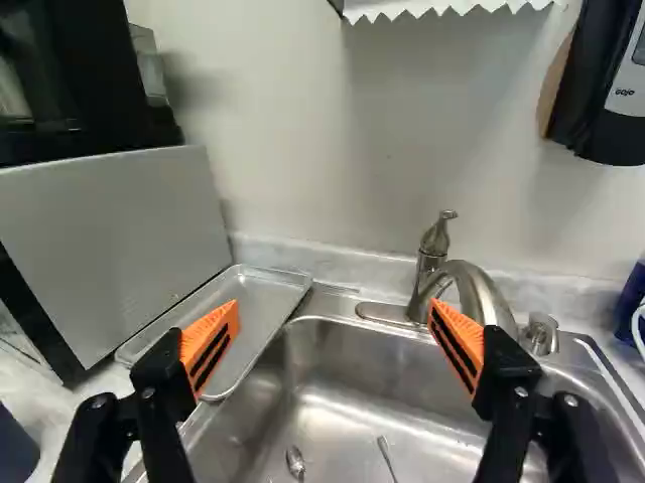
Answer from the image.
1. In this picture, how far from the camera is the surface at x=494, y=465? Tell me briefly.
It's about 7.8cm away.
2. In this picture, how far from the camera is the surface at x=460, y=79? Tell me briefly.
It's about 38.4cm away.
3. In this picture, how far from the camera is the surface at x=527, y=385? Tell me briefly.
It's about 10.3cm away.
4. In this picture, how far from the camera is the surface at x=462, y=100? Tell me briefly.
It's about 39.5cm away.
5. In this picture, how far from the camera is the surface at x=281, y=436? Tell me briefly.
It's about 46.4cm away.
